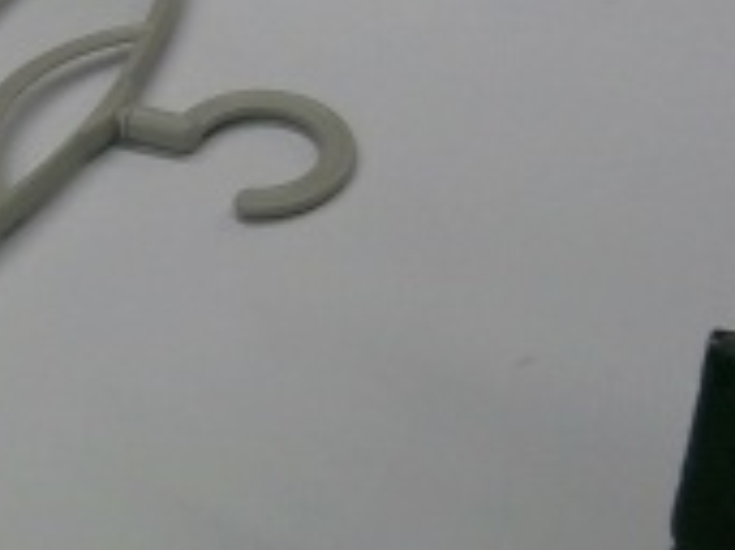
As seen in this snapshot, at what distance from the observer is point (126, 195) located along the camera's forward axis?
301 mm

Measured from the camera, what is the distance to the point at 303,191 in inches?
11.72

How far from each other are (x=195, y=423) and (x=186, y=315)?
0.127 feet

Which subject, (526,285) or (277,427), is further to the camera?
(526,285)

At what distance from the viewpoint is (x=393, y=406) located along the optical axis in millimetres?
243

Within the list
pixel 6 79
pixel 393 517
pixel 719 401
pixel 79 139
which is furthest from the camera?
pixel 6 79

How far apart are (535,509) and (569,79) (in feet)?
0.585

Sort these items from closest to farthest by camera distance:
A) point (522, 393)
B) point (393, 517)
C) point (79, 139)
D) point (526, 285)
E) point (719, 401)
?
point (719, 401)
point (393, 517)
point (522, 393)
point (526, 285)
point (79, 139)

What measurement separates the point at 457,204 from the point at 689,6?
0.148 metres

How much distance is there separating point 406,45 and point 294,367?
0.540 feet

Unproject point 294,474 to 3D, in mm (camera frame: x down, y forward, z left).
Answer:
(48, 226, 18)

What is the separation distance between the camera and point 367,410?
0.241 meters

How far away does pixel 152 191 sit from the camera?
0.991ft

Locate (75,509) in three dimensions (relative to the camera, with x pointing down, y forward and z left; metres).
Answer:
(0.057, 0.215, 0.070)

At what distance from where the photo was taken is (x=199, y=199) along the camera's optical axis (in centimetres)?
30.0

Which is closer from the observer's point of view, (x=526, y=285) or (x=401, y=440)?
(x=401, y=440)

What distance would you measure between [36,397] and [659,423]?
0.512 ft

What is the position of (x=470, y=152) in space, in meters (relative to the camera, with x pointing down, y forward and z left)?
(-0.040, 0.319, -0.031)

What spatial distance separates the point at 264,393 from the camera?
24.4 cm

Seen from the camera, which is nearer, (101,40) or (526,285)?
(526,285)

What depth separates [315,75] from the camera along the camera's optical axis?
35.3 centimetres

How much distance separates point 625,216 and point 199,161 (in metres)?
0.133

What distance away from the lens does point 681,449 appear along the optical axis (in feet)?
0.776
